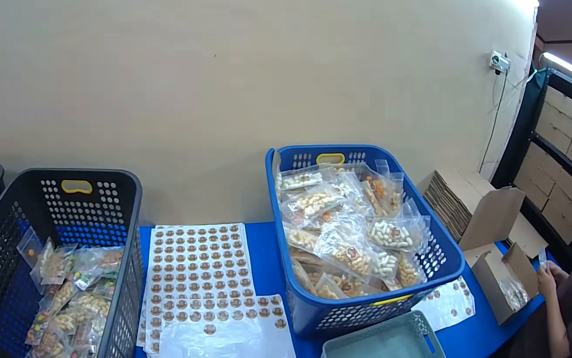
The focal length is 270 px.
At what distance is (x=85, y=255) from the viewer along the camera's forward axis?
58.2cm

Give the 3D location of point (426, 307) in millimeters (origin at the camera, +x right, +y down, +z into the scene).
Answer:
(491, 434, 743)

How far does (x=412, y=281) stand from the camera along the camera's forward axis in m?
0.641

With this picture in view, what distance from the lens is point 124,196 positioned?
23.98 inches

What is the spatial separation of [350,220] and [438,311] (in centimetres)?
49.3

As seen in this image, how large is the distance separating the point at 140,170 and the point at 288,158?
477 millimetres

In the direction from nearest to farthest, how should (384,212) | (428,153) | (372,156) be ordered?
(384,212)
(372,156)
(428,153)

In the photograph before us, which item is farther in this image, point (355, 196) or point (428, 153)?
point (428, 153)

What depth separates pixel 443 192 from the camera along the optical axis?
1069mm

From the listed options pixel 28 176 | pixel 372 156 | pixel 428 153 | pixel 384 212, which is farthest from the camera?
pixel 428 153

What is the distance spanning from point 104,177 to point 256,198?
513 millimetres

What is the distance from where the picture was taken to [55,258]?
1.815 ft

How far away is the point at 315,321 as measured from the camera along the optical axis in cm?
57.9

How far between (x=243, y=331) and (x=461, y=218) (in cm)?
94.6

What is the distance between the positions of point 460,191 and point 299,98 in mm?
840

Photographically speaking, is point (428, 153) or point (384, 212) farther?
point (428, 153)

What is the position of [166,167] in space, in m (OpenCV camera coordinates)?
(-0.374, -0.034, 0.784)

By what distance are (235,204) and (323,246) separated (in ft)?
1.324

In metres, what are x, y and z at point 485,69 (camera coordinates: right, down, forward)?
(0.898, -0.446, 0.853)

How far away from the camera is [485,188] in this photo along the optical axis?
109.4cm

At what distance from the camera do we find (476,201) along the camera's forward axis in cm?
97.2

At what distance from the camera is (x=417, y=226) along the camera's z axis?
688 millimetres
